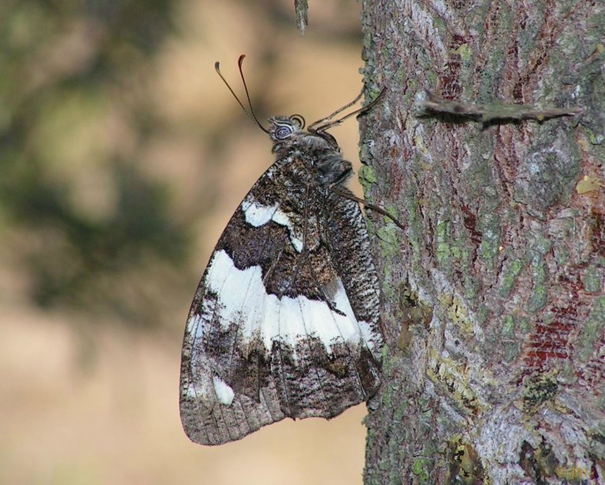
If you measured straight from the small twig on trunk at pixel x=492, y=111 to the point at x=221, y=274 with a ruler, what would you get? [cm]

approximately 4.9 cm

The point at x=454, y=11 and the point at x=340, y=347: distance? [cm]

approximately 4.9 cm

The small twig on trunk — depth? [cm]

approximately 11.8 cm

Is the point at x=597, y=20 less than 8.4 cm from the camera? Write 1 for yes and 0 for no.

0

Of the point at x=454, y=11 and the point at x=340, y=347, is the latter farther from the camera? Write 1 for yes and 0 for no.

1

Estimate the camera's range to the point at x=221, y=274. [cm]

approximately 14.7 cm

